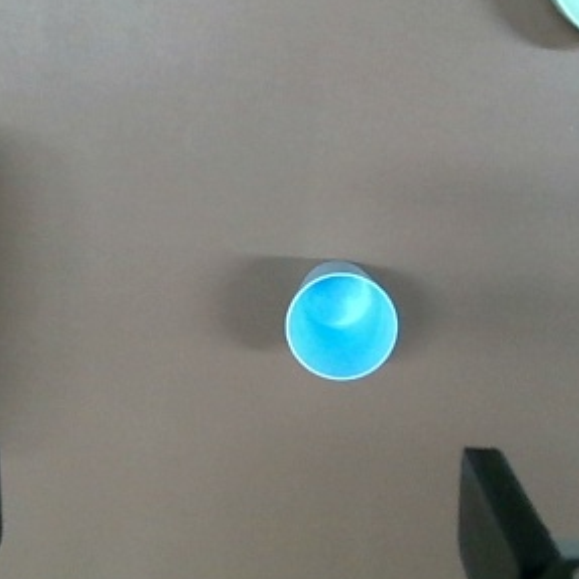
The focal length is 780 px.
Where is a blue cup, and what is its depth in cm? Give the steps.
Location: (343, 325)
Opposite edges: (301, 363), (378, 286)
Span in pixels = √((378 - 301)² + (363 - 286)²) = 109 px
True span ≈ 8.3 cm
Depth = focal length · true span / span in pixels = 780 · 8.3 / 109 = 59.4 cm
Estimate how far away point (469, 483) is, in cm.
14.2
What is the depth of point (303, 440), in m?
0.642
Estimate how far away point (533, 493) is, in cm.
65.1
